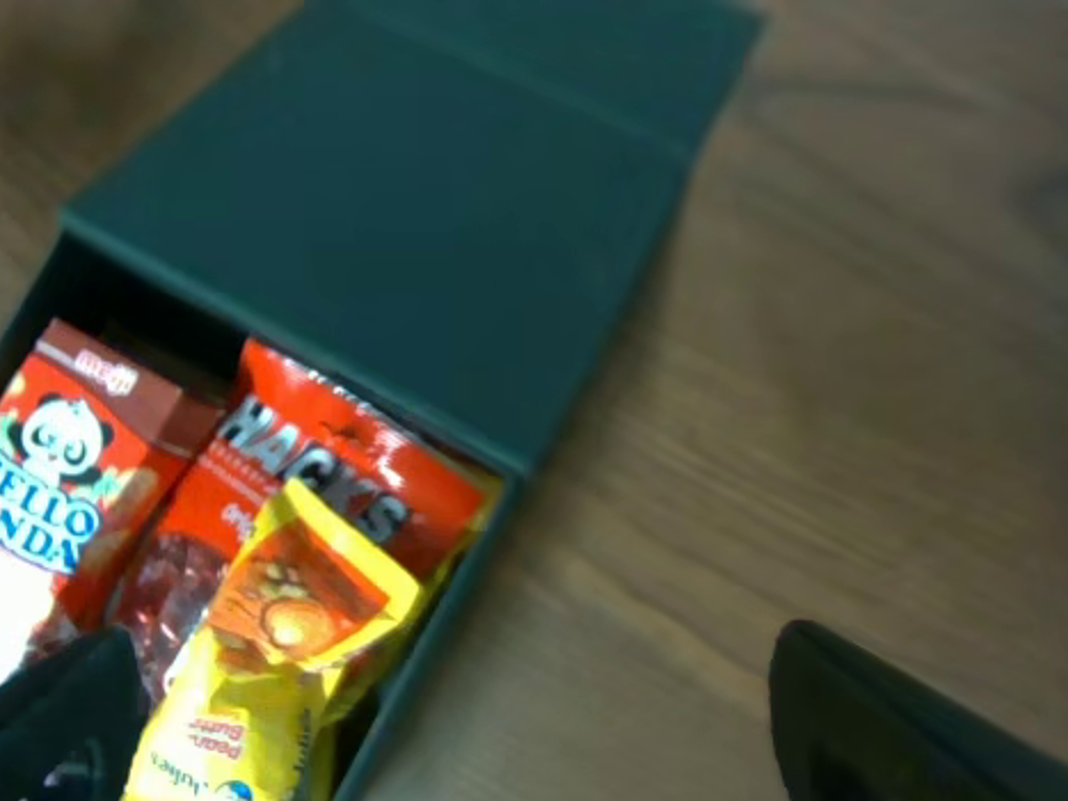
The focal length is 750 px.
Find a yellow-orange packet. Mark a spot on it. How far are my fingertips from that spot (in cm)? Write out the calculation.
Where the fingertips would meet: at (442, 681), depth ≈ 9.5 cm
Yellow-orange packet: at (316, 596), depth ≈ 24.4 cm
Forward = object depth − fingertip depth = 24.4 − 9.5 = 14.9 cm
Right of the fingertips ≈ -4.2 cm
Down from the fingertips ≈ 2.7 cm
Distance = √(forward² + right² + down²) = √(14.9² + (-4.2)² + 2.7²) = 15.7 cm
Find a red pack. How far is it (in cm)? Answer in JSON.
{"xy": [92, 435], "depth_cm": 26.6}
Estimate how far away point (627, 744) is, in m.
0.313
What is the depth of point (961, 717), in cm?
6.7
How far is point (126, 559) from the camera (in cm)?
29.5
